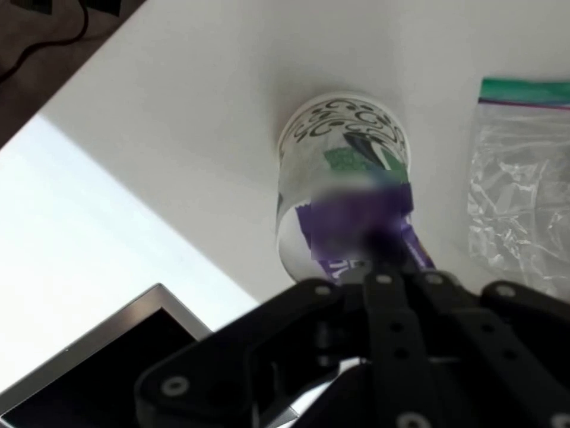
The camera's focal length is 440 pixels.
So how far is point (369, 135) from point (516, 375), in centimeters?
16.3 cm
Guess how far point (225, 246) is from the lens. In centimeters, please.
34.8 cm
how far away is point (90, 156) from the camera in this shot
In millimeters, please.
325 mm
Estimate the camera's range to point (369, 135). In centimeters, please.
22.6 cm
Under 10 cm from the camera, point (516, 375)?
yes
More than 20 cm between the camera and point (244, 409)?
no
